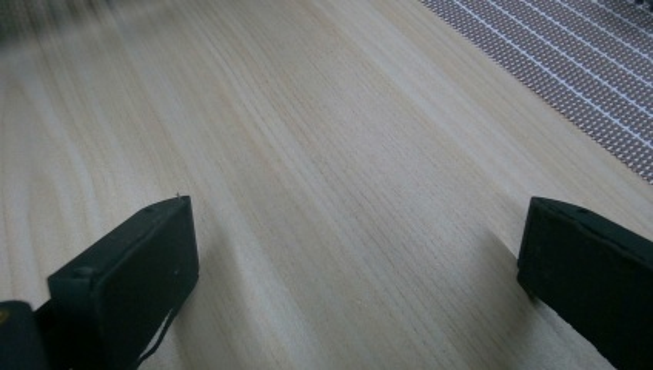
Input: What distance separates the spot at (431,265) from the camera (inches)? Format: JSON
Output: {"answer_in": 4.8}
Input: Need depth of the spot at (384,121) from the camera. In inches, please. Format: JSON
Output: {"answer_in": 6.0}
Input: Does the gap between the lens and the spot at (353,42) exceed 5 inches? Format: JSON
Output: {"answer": true}
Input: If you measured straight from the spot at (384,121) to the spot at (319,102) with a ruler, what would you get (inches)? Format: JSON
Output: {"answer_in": 1.2}
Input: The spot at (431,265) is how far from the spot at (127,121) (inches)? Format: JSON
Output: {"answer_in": 5.8}
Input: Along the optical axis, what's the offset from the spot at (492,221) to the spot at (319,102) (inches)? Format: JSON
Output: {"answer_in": 1.1}
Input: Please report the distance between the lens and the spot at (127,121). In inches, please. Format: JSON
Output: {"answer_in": 6.1}
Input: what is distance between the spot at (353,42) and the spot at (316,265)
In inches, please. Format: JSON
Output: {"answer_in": 4.7}
